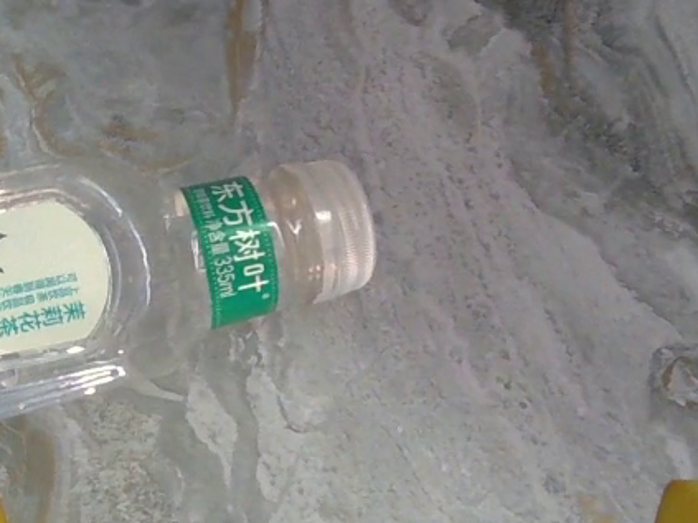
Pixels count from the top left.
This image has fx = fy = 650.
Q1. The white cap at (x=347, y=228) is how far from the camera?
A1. roughly 0.177 metres

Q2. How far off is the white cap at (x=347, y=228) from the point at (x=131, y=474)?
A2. roughly 0.098 metres

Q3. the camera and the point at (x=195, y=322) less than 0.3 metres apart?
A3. yes

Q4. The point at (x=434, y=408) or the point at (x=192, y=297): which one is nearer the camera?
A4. the point at (x=192, y=297)

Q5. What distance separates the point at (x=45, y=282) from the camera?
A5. roughly 0.138 metres

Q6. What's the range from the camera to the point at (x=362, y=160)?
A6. roughly 0.222 metres

